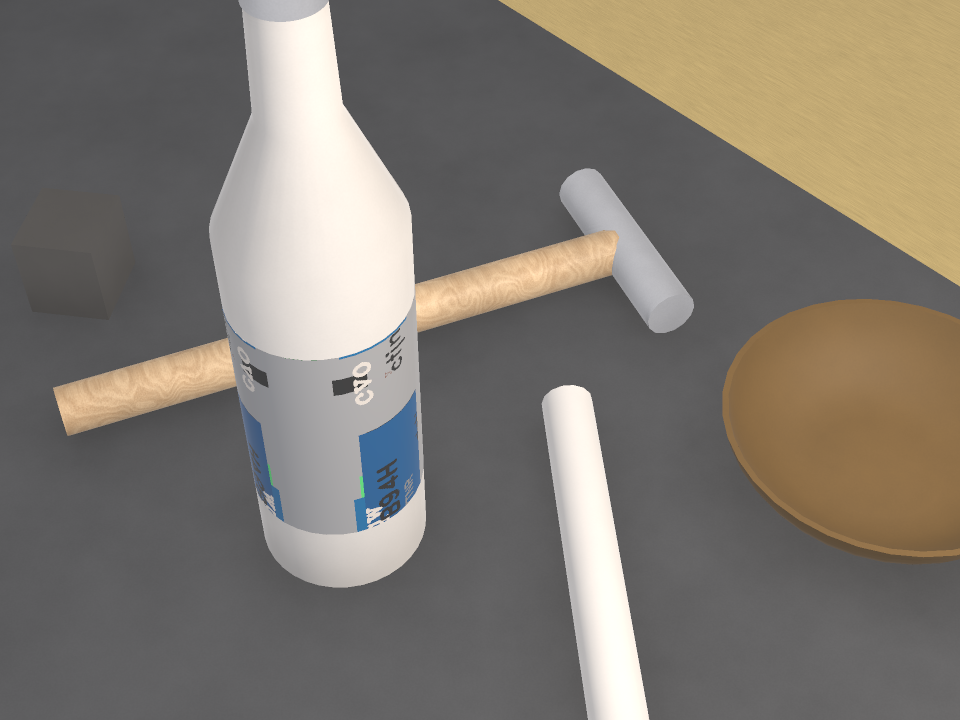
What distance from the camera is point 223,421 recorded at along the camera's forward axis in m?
0.73

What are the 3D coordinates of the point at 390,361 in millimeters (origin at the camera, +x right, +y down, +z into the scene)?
(-35, 1, 568)

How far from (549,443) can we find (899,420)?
17.6cm

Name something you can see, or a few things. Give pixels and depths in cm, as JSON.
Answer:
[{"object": "hammer", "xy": [436, 307], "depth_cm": 75.2}]

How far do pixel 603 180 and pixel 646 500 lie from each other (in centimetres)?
20.9

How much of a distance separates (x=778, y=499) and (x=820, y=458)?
0.07 m

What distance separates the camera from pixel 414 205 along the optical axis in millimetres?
838

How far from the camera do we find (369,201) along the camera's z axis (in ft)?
1.71

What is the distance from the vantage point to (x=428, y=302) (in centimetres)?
75.0

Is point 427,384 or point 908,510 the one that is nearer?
point 908,510

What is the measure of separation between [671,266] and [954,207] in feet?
3.79

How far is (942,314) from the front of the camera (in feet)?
2.36

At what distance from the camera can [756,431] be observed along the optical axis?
27.61 inches

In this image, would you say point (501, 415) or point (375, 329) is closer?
point (375, 329)

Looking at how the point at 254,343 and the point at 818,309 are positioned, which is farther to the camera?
the point at 818,309

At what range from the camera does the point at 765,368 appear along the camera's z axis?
0.72 m

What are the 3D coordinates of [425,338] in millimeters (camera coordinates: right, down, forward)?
(-29, -11, 765)

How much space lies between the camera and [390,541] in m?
0.65
